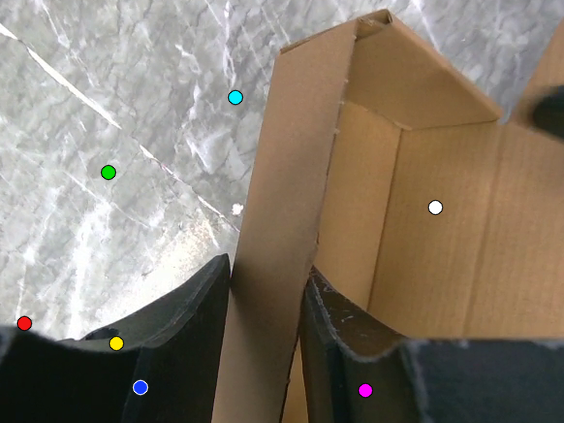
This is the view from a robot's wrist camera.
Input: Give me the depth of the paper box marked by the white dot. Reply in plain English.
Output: It's about 7.4 inches away.
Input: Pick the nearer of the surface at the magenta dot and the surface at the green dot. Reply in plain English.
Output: The closer one is the surface at the magenta dot.
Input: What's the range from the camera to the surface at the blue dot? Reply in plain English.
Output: The depth is 2.2 inches.
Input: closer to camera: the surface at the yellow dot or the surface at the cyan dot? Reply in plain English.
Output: Closer: the surface at the yellow dot
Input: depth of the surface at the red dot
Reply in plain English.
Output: It's roughly 7.7 inches from the lens.
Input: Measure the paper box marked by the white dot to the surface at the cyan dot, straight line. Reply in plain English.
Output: That's roughly 4.6 inches.
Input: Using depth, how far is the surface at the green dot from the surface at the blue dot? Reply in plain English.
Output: Estimated: 6.6 inches.
